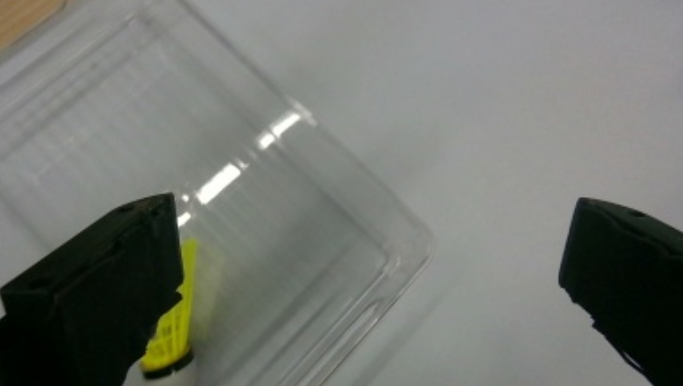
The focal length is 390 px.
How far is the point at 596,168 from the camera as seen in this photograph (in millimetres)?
268

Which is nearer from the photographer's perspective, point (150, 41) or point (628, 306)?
point (628, 306)

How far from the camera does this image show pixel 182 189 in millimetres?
244

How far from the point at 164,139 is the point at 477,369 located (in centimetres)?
24.5

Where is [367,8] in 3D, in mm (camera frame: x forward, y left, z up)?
(283, -19, 136)

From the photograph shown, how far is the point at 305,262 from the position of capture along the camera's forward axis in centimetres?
24.0

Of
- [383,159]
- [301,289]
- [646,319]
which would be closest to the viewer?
[646,319]

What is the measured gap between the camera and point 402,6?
28.6 cm

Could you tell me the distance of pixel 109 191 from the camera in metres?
0.241

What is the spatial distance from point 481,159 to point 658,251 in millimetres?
204

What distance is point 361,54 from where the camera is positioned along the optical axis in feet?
0.901

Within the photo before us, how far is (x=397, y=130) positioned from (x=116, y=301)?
0.222 meters

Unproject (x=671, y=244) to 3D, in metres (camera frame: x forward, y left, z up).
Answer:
(0.067, -0.057, -0.009)

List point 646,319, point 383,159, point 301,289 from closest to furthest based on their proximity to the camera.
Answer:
1. point 646,319
2. point 301,289
3. point 383,159

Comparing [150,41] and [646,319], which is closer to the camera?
[646,319]

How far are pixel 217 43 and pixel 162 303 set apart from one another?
234mm

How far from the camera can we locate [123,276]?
0.218ft

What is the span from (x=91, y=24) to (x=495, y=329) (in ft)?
1.110

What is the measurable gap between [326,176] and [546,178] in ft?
0.492

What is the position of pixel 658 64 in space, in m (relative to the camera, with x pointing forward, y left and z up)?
(0.290, -0.236, 0.095)

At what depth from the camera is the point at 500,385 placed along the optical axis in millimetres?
232

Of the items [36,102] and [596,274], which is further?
[36,102]

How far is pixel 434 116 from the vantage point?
0.879 ft
